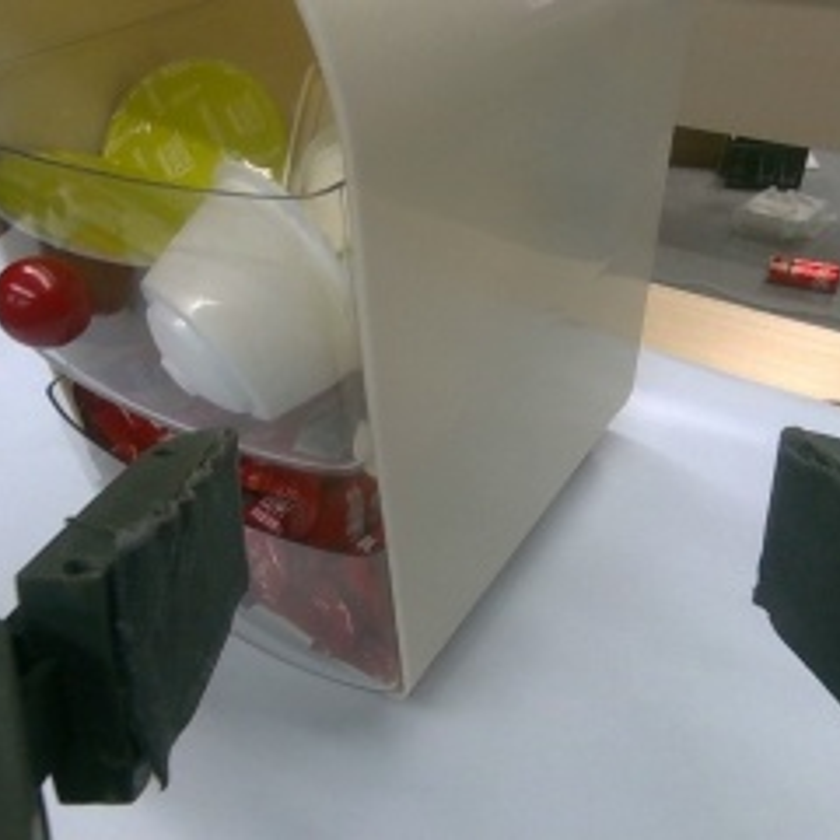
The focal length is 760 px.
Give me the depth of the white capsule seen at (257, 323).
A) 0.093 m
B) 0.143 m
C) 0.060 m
B

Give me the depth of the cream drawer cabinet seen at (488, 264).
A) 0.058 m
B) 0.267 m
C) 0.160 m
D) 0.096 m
C

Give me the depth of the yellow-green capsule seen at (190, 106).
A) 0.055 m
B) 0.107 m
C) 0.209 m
C

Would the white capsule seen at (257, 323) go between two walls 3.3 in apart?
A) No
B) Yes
B

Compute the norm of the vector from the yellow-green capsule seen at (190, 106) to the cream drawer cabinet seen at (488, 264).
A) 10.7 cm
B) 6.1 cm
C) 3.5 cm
A

